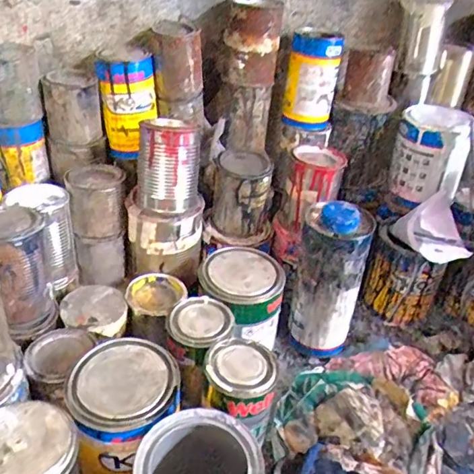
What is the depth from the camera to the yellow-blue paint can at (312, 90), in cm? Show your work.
Opposite edges: (308, 31), (289, 149)
True size across the line of sight ≈ 17.5 cm
Apparent size = sqrt((308 - 289)^2 + (149 - 31)^2) = 120 px
Focal length ≈ 490 px
Distance from the camera = focal length * true size / apparent size = 490 * 17.5 / 120 = 71.5 cm
